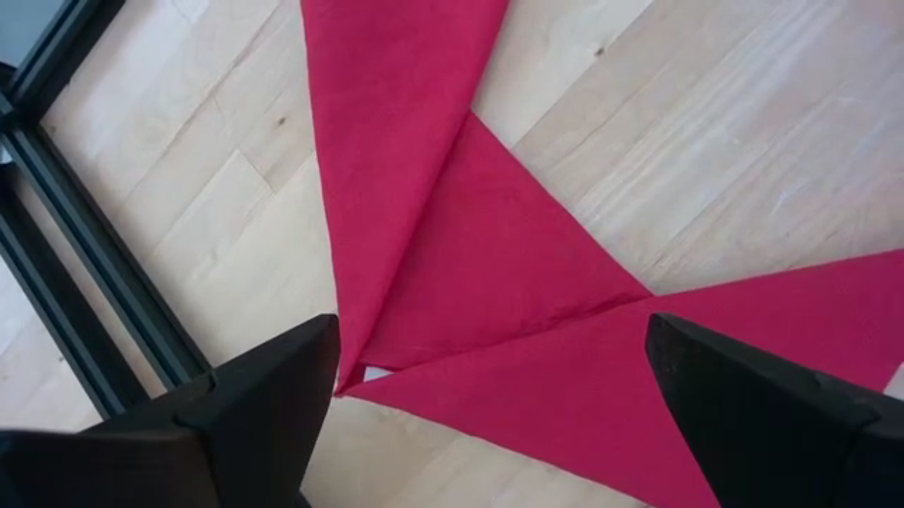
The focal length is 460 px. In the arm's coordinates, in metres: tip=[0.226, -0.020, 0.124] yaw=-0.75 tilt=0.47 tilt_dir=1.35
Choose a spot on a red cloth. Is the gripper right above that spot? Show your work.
Red cloth: pixel (490, 305)
Where the gripper would land: (540, 308)
Offset right in the image ~ -0.026 m
Offset up in the image ~ 0.002 m
Image right, in the arm's axes = (cos(yaw), sin(yaw)) = (cos(-0.75), sin(-0.75)) = (0.732, -0.682)
Image up, in the arm's axes = (-sin(yaw), cos(yaw)) = (0.682, 0.732)
Move = offset right * image right + offset up * image up = -0.026 * (0.732, -0.682) + 0.002 * (0.682, 0.732) = (-0.018, 0.019) m
Target = tip + move = (0.226, -0.020) + (-0.018, 0.019) = (0.208, -0.001) m
Distance to move = sqrt((-0.018)**2 + 0.019**2) = 0.026 m
Lined up (within 0.02 m)? 0.026 >= 0.02, so no
